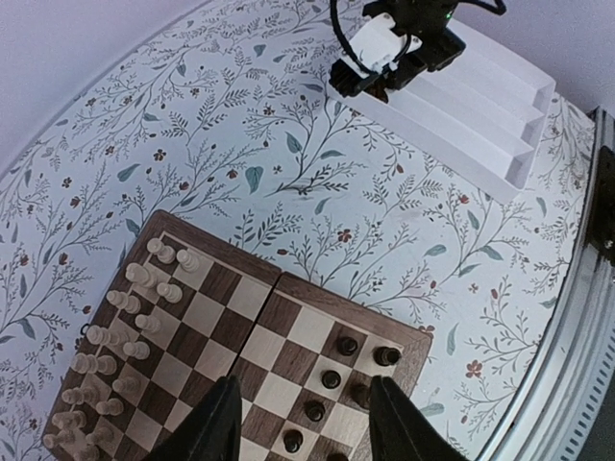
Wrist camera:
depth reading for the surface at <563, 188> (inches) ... 13.3
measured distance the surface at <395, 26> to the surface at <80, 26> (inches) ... 18.3
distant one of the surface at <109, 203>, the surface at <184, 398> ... surface at <109, 203>
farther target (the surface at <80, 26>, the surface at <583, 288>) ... surface at <80, 26>
